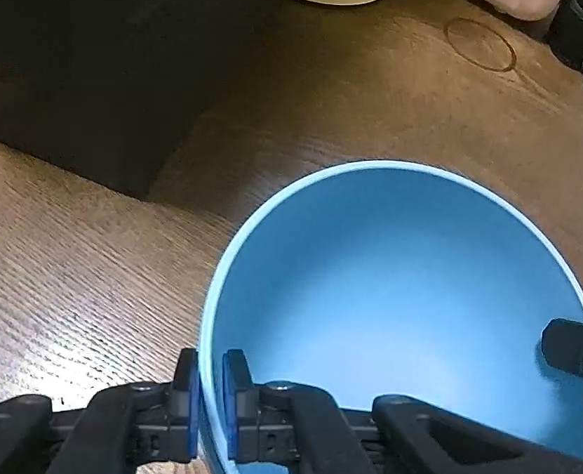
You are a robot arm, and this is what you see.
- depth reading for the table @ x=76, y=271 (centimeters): 28.4
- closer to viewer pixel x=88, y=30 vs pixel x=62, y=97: pixel x=88, y=30
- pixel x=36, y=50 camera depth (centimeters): 22.5
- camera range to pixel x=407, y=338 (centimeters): 22.4
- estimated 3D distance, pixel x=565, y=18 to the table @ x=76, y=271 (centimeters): 50.6
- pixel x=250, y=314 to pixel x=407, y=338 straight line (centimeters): 7.8
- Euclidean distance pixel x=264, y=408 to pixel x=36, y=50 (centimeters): 21.1
